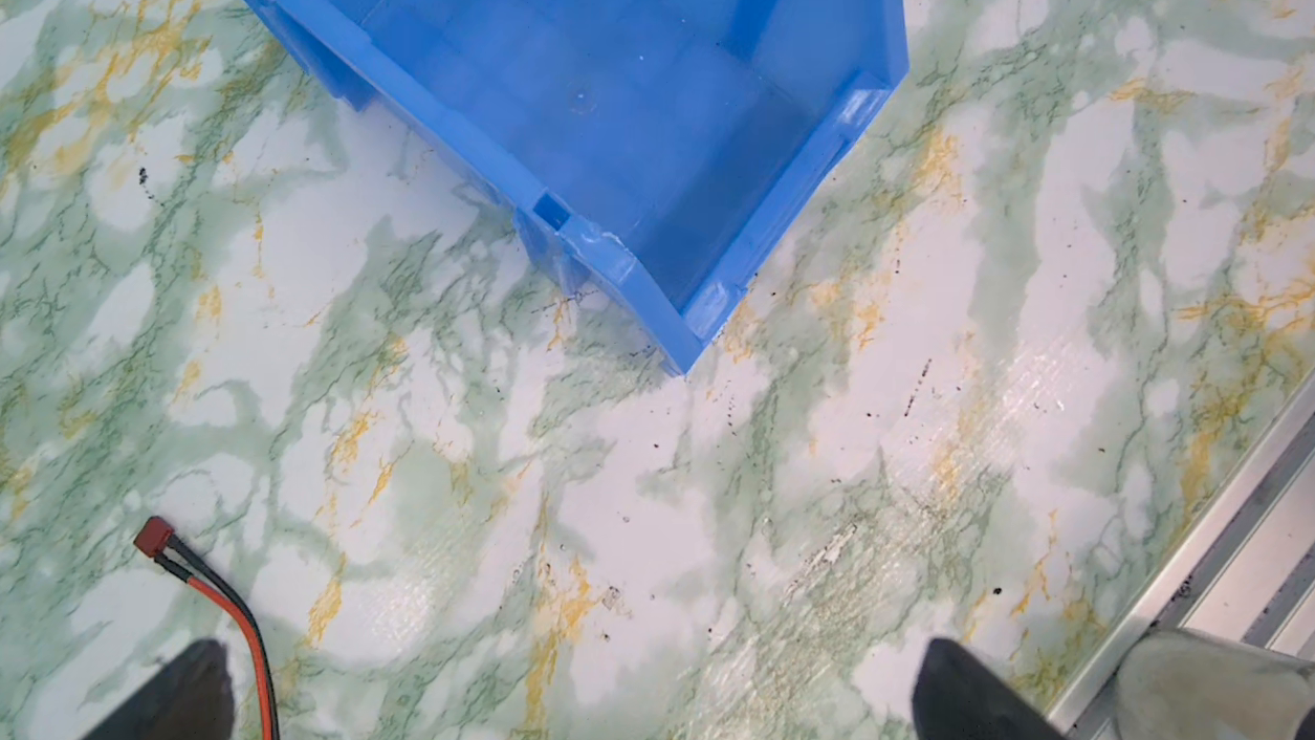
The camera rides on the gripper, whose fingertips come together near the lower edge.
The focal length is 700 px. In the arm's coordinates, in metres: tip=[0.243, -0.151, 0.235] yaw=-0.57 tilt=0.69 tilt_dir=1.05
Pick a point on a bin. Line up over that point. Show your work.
Bin: pixel (607, 48)
Going straight down, the gripper lands at: (570, 516)
Offset right in the image ~ 0.020 m
Offset up in the image ~ 0.209 m
Image right, in the arm's axes = (cos(yaw), sin(yaw)) = (cos(-0.57), sin(-0.57)) = (0.842, -0.540)
Image up, in the arm's axes = (-sin(yaw), cos(yaw)) = (0.540, 0.842)
Move = offset right * image right + offset up * image up = 0.020 * (0.842, -0.540) + 0.209 * (0.540, 0.842) = (0.130, 0.165) m
New position = tip + move = (0.243, -0.151) + (0.130, 0.165) = (0.373, 0.014) m
Distance to move = sqrt(0.130**2 + 0.165**2) = 0.210 m
Already lined up (within 0.02 m)? 0.210 >= 0.02, so no
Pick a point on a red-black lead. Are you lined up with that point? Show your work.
Red-black lead: pixel (226, 604)
Going straight down, the gripper lands at: (570, 516)
Offset right in the image ~ -0.150 m
Offset up in the image ~ -0.033 m
Image right, in the arm's axes = (cos(yaw), sin(yaw)) = (cos(-0.57), sin(-0.57)) = (0.842, -0.540)
Image up, in the arm's axes = (-sin(yaw), cos(yaw)) = (0.540, 0.842)
Move = offset right * image right + offset up * image up = -0.150 * (0.842, -0.540) + (-0.033) * (0.540, 0.842) = (-0.144, 0.053) m
New position = tip + move = (0.243, -0.151) + (-0.144, 0.053) = (0.099, -0.098) m
Distance to move = sqrt((-0.144)**2 + 0.053**2) = 0.153 m
Lined up (within 0.02 m)? 0.153 >= 0.02, so no
